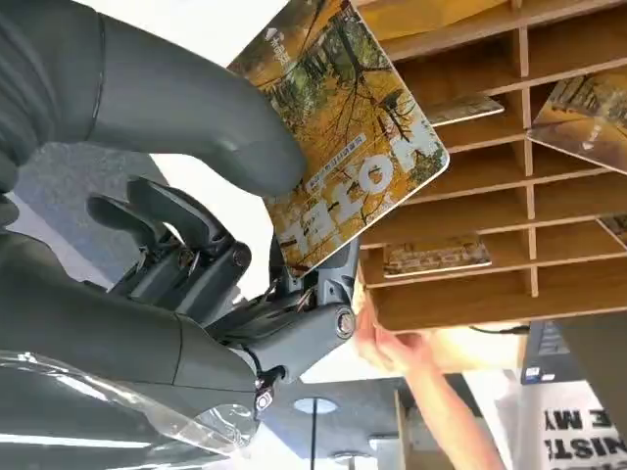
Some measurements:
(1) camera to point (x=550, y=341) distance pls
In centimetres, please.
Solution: ~53.5 cm
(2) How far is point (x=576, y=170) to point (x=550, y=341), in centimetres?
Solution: ~38.7 cm
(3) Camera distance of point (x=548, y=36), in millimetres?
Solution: ~224 mm
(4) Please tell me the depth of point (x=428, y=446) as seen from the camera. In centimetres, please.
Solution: ~272.5 cm
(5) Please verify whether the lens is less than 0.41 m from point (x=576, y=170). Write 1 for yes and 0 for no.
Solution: 1
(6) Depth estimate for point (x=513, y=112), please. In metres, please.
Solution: ~0.227 m
